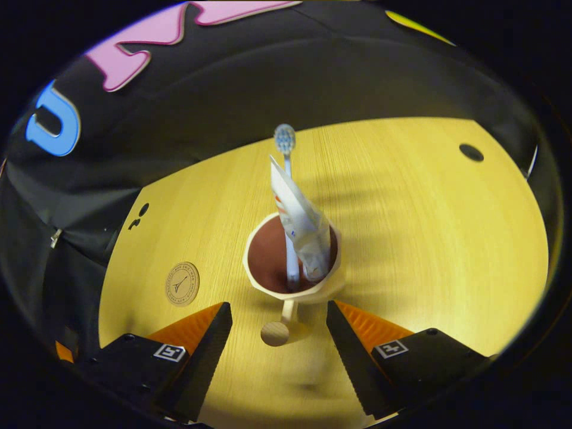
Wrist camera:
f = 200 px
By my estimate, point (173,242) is 35 cm from the camera.
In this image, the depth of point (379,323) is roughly 9 cm.
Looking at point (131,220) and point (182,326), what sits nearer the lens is point (182,326).
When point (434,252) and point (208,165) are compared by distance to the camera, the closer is point (434,252).
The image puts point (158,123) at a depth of 29 cm.
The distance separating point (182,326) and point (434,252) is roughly 26 cm.
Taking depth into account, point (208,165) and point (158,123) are 19 cm apart.
